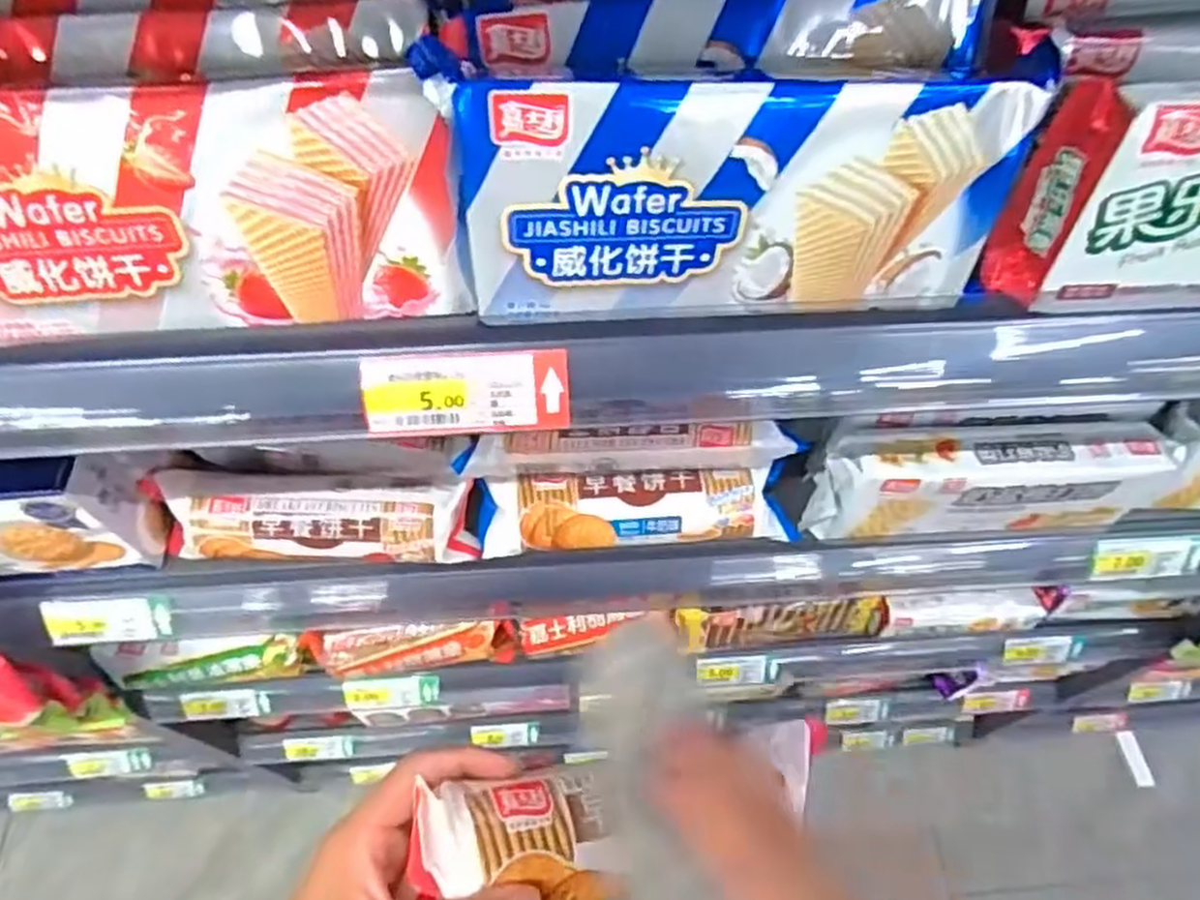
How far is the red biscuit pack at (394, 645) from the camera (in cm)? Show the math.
Edge pixels: (309, 654), (512, 637)
Physical size ≈ 19.7 cm
Size in pixels = √((512 − 309)² + (654 − 637)²) = 204 px
Focal length ≈ 770 px
Distance from the camera = focal length × physical size ÷ size in pixels = 770 × 19.7 ÷ 204 = 74.4 cm
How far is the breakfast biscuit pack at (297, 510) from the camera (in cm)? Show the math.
Edge pixels: (162, 499), (477, 502)
Physical size ≈ 22.7 cm
Size in pixels = √((477 − 162)² + (502 − 499)²) = 315 px
Distance from the camera = focal length × physical size ÷ size in pixels = 770 × 22.7 ÷ 315 = 55.5 cm
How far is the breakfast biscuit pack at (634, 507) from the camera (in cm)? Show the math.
Edge pixels: (479, 519), (769, 501)
Physical size ≈ 21.0 cm
Size in pixels = √((769 − 479)² + (519 − 501)²) = 291 px
Distance from the camera = focal length × physical size ÷ size in pixels = 770 × 21.0 ÷ 291 = 55.6 cm
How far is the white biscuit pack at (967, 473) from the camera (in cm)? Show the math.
Edge pixels: (813, 488), (1178, 471)
Physical size ≈ 26.2 cm
Size in pixels = √((1178 − 813)² + (488 − 471)²) = 365 px
Distance from the camera = focal length × physical size ÷ size in pixels = 770 × 26.2 ÷ 365 = 55.3 cm
